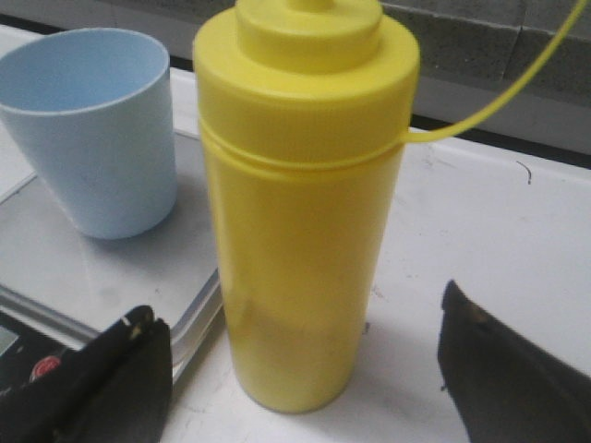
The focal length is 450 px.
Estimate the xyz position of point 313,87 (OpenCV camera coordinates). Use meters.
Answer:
(0.005, -0.029, 0.108)

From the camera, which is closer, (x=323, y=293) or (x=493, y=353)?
(x=493, y=353)

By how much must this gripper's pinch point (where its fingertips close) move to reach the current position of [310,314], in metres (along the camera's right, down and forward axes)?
(0.003, 0.005, 0.047)

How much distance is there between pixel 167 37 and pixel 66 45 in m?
0.234

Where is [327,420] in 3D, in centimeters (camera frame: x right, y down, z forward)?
(1.6, 9.9, 21.5)

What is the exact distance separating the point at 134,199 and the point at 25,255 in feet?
0.223

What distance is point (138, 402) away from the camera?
3.82 inches

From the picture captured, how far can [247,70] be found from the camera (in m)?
0.113

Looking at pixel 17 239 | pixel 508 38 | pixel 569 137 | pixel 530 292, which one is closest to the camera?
pixel 17 239

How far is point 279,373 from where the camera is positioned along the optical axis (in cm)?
19.4

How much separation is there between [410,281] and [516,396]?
0.200 meters

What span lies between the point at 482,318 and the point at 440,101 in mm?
305

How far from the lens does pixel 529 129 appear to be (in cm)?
36.2

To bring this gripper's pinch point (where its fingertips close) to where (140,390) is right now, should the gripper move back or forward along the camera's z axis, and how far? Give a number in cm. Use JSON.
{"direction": "back", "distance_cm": 1.9}

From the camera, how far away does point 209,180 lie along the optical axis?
0.142 m

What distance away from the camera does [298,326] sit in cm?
16.8

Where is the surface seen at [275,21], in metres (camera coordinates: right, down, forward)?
(-0.004, -0.046, 0.112)

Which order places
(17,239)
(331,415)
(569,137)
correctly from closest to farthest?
(331,415), (17,239), (569,137)

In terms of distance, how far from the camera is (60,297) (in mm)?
217

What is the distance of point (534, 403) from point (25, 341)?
21.7 cm

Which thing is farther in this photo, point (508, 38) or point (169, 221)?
point (508, 38)

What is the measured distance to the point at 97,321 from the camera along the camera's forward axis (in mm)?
208

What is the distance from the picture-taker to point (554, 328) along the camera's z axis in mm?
256

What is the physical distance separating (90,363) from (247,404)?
0.151m

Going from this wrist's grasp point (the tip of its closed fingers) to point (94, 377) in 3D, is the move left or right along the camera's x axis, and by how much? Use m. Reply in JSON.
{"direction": "left", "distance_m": 0.037}

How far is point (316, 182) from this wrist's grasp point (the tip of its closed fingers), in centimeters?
4.0
